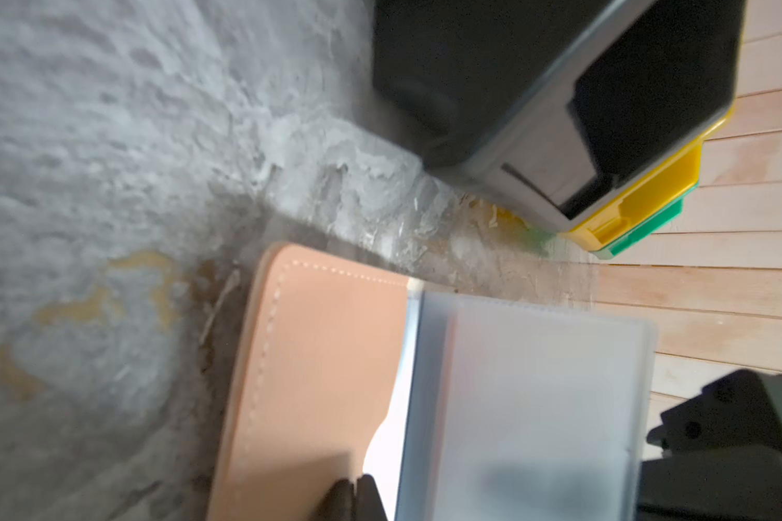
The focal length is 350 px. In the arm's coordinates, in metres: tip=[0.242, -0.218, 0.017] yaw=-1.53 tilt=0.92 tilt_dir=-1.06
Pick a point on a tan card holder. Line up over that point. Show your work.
Tan card holder: at (293, 385)
Where the gripper would land: (330, 488)
Error right in the image ≈ -0.022 m
Error up in the image ≈ 0.036 m
Image right, in the arm's axes = (cos(yaw), sin(yaw)) = (cos(-1.53), sin(-1.53)) = (0.041, -0.999)
Image up, in the arm's axes = (-sin(yaw), cos(yaw)) = (0.999, 0.041)
Move = error right × image right + error up × image up = -0.022 × (0.041, -0.999) + 0.036 × (0.999, 0.041) = (0.035, 0.023) m
Target = tip + move = (0.242, -0.218) + (0.035, 0.023) = (0.277, -0.195) m
Distance to move = √(0.035² + 0.023²) = 0.042 m
Lined up before moving (within 0.02 m)? 0.042 ≥ 0.02, so no
